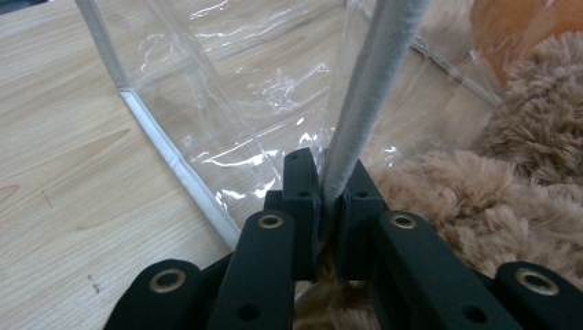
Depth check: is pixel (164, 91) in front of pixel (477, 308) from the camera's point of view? no
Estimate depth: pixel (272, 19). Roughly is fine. 30 cm
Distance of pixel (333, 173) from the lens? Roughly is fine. 8 cm
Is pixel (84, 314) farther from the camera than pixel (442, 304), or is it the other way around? pixel (84, 314)
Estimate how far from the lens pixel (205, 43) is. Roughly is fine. 27 cm
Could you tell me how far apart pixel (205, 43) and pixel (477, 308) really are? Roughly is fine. 28 cm
